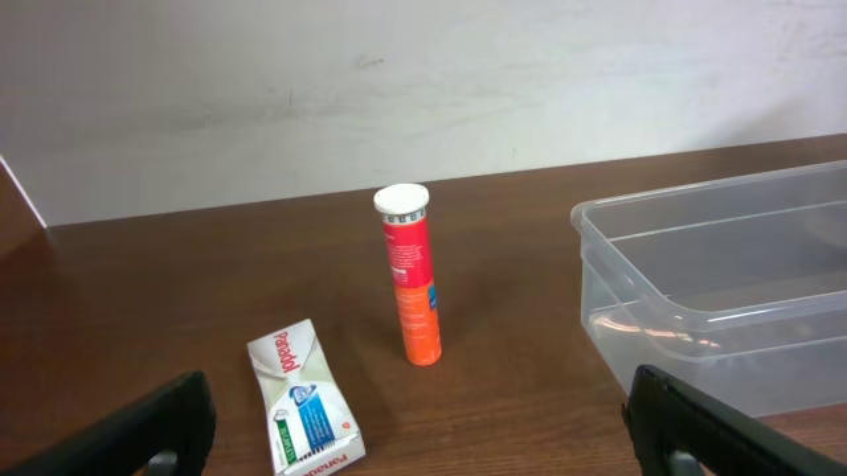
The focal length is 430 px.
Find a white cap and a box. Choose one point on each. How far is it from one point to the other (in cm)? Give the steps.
White cap: at (401, 198), depth ≈ 26.7 cm
Box: at (312, 429), depth ≈ 24.9 cm
Offset across the image ≈ 14.5 cm
Depth offset = 26.7 − 24.9 = 1.8 cm
Total distance = √(offset across the image² + depth offset²) = √(14.5² + 1.8²) = 14.6 cm
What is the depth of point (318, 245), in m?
0.507
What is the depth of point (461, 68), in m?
0.562
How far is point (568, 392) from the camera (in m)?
0.293
